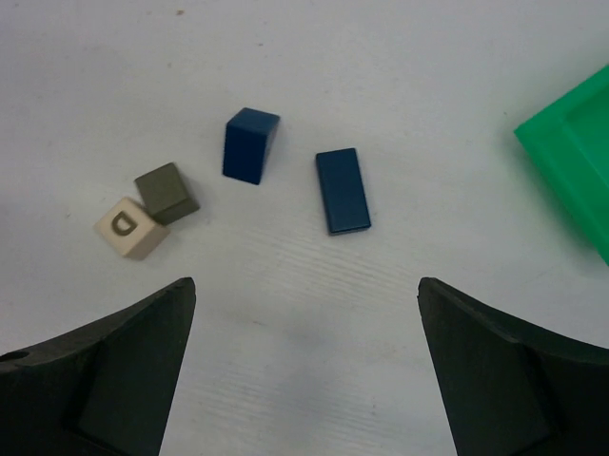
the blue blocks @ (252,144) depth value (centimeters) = 25.6
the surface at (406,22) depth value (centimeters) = 29.9
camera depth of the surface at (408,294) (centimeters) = 26.5
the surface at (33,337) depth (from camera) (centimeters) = 25.2
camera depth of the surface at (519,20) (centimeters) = 29.9
